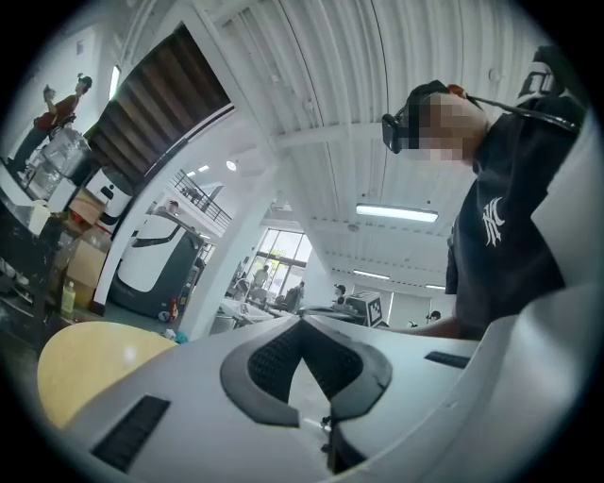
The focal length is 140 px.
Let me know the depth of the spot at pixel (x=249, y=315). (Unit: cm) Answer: 150.5 cm, roughly.
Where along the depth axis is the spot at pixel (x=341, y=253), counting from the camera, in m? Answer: That's 4.441 m.
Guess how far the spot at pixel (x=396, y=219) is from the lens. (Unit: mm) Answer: Its depth is about 2295 mm.
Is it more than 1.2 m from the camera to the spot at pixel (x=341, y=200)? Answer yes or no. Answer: yes
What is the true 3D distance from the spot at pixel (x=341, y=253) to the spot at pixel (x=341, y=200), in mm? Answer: Roughly 2372 mm.
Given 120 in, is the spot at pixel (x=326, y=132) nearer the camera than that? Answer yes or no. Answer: yes
